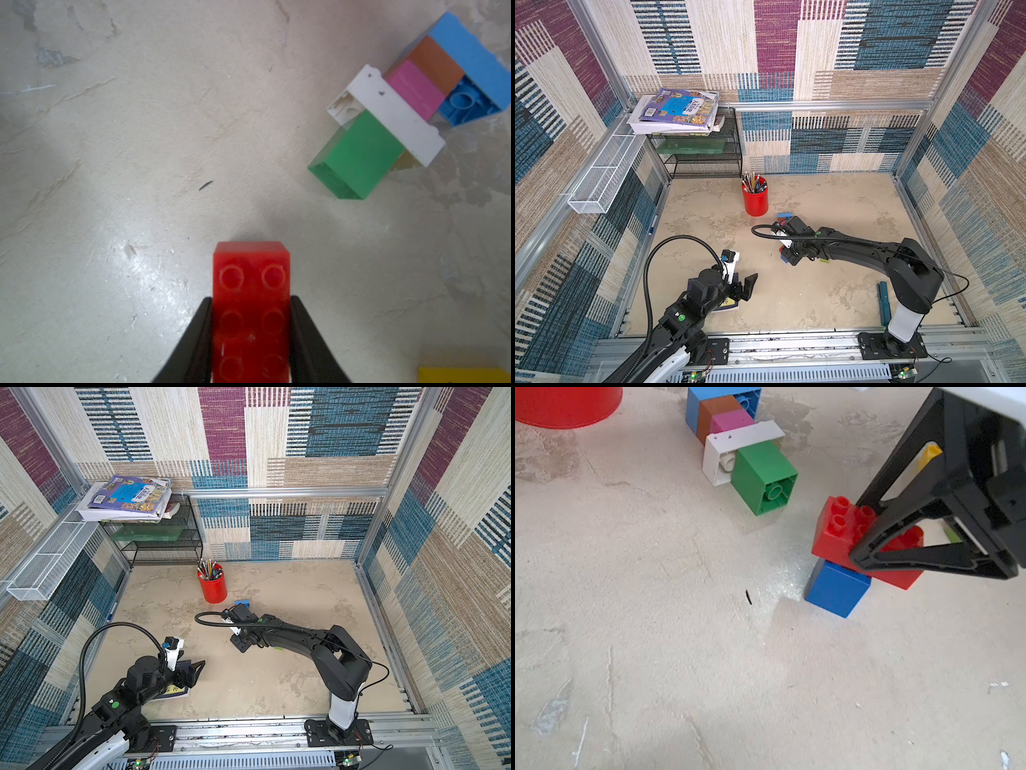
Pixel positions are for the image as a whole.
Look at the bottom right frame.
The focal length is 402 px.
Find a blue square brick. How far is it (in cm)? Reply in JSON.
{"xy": [837, 588], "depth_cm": 26.0}
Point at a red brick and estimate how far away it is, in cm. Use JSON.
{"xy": [841, 527], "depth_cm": 23.9}
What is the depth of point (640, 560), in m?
0.265
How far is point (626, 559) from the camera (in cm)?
26.4
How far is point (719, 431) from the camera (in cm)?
31.1
